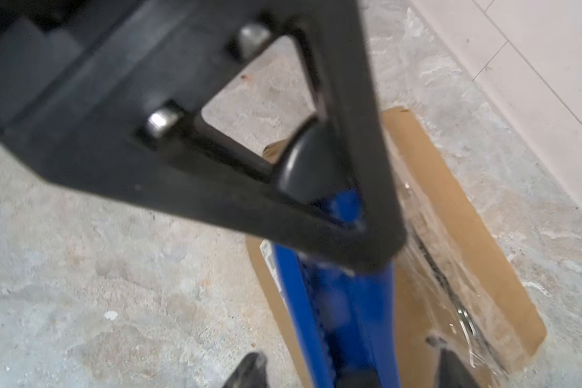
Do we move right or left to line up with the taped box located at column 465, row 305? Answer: right
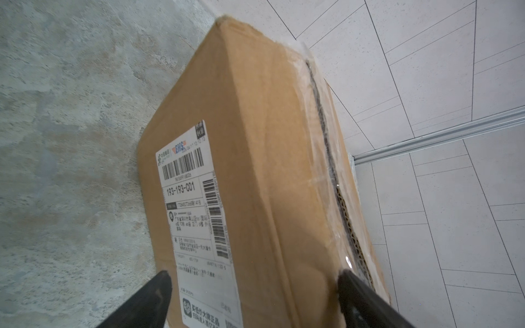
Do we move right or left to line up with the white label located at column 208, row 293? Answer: left
